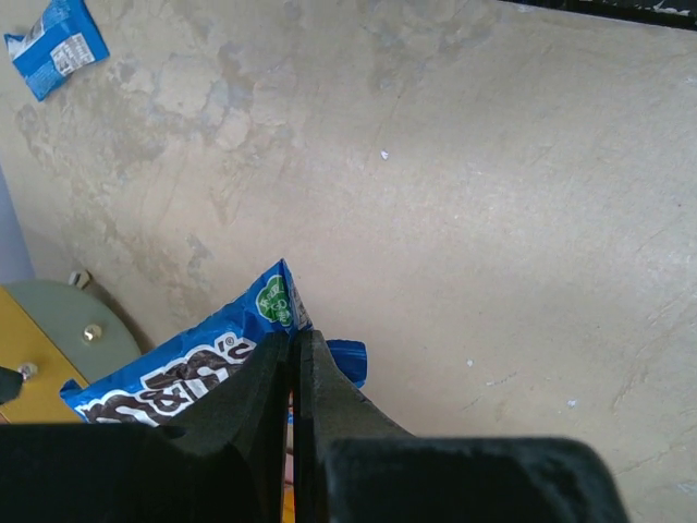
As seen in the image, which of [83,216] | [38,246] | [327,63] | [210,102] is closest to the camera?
[327,63]

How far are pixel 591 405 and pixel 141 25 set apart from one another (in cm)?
43.4

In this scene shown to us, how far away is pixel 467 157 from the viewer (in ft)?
0.935

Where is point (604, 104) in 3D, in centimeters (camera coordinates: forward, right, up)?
(24.0, 12.7, 7.8)

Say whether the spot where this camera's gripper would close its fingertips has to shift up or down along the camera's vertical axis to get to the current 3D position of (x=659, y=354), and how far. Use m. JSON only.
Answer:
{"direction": "down", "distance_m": 0.028}

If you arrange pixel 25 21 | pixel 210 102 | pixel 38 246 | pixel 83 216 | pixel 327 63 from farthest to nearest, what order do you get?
1. pixel 38 246
2. pixel 83 216
3. pixel 25 21
4. pixel 210 102
5. pixel 327 63

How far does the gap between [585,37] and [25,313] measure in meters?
0.574

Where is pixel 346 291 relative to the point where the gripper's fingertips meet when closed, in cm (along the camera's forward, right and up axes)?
(23.3, 1.5, 0.2)

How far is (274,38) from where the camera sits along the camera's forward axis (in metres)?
0.310

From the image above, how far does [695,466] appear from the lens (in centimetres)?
30.3

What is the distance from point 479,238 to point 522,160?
56 millimetres

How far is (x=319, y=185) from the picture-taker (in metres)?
0.347

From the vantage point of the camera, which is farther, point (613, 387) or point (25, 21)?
point (25, 21)

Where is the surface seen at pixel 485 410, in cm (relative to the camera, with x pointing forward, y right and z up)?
(36.5, 10.5, -11.5)

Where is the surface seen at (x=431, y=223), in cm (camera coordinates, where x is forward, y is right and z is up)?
(31.7, 5.5, 2.5)

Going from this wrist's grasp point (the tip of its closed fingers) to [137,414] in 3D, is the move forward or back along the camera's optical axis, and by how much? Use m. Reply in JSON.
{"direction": "forward", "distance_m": 0.024}

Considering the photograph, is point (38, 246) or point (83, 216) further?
point (38, 246)

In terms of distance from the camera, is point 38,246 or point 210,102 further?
point 38,246

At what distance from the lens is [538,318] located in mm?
310

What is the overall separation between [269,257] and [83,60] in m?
0.238

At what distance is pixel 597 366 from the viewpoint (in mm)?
304

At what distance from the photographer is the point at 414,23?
265 mm

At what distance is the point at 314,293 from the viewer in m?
0.400

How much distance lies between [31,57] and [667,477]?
60.6 cm

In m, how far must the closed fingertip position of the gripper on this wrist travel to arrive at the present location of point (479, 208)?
0.187

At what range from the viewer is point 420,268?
33.6 centimetres

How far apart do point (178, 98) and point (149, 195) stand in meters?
0.117
